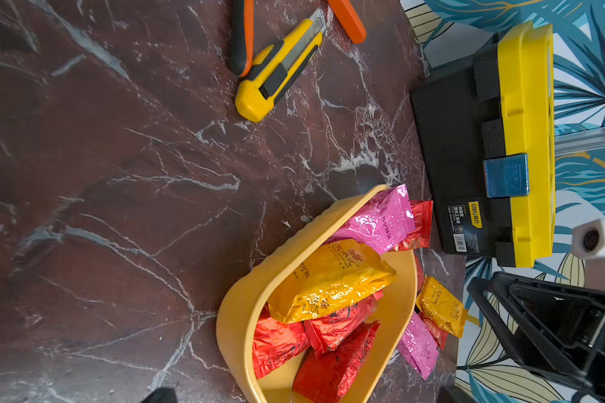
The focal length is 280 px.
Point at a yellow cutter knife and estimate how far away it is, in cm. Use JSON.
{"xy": [281, 61], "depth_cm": 24.8}
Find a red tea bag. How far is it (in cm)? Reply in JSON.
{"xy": [327, 373], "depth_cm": 26.9}
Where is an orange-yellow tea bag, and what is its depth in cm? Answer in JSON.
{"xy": [344, 271], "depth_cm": 22.8}
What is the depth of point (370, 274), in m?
0.233
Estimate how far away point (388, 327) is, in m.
0.328
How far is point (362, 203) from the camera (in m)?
0.259
